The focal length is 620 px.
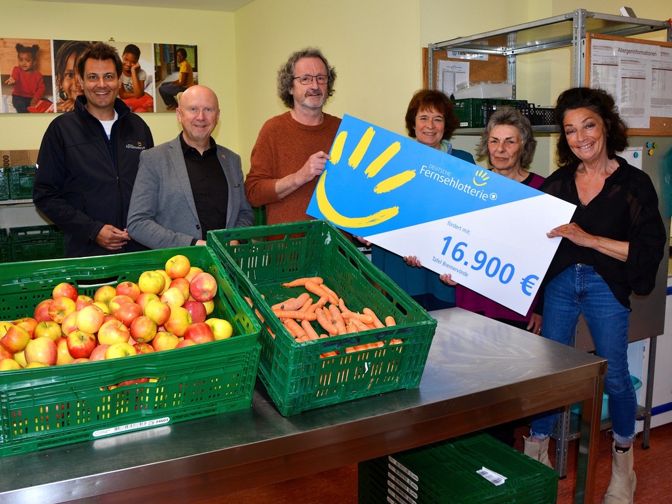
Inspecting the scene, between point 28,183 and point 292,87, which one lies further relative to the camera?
point 28,183

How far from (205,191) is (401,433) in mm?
1476

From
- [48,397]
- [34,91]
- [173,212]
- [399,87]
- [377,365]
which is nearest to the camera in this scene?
[48,397]

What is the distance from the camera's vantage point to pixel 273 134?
274cm

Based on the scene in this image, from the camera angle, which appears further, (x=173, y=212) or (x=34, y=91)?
(x=34, y=91)

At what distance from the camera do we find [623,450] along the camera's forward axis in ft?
8.52

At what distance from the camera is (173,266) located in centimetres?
164

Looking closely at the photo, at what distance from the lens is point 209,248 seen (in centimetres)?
169

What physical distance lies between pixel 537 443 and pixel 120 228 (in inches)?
83.2

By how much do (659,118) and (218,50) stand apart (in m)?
5.16

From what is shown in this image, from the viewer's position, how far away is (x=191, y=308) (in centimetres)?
154

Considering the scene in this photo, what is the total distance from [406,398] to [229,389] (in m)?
0.42

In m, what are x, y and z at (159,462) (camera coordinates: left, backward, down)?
(0.33, -1.17, 0.40)

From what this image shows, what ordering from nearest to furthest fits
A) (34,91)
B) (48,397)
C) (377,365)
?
(48,397) < (377,365) < (34,91)

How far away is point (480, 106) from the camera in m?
3.39

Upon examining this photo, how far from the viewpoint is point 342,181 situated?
2448 mm

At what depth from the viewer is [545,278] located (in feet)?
8.53

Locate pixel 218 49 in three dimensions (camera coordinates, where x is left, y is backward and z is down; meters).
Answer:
(1.33, -6.99, -2.29)

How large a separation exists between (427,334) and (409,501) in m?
0.94

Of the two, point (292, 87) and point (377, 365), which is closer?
point (377, 365)

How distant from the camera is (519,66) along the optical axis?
14.4 feet

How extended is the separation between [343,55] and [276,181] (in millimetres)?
2796

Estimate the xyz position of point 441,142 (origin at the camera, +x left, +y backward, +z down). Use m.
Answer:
(-0.51, -3.00, -0.53)
